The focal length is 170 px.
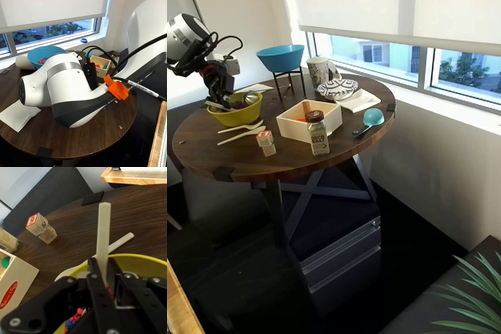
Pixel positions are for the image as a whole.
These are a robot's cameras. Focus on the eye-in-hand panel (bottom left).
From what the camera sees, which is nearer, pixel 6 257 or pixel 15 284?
pixel 15 284

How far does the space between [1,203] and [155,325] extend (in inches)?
63.38

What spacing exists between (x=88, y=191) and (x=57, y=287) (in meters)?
1.510

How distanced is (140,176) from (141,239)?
40.3 cm

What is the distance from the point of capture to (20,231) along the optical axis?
1.331 m

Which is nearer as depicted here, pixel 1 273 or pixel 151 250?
pixel 151 250

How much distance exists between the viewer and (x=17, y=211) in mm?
1388

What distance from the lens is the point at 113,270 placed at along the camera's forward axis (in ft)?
0.476

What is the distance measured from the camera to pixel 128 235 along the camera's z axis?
263 mm

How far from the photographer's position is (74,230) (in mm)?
344

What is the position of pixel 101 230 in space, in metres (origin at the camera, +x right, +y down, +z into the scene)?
(0.017, -0.018, 0.161)

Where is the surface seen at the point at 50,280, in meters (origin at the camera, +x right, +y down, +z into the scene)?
(-0.061, 0.054, 0.309)

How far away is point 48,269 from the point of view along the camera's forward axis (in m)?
0.326

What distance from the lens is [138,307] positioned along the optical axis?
0.095 metres

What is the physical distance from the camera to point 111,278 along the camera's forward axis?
0.492 feet

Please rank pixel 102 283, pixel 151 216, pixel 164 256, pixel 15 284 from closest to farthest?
pixel 102 283 → pixel 164 256 → pixel 151 216 → pixel 15 284

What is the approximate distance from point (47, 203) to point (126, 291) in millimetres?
1349
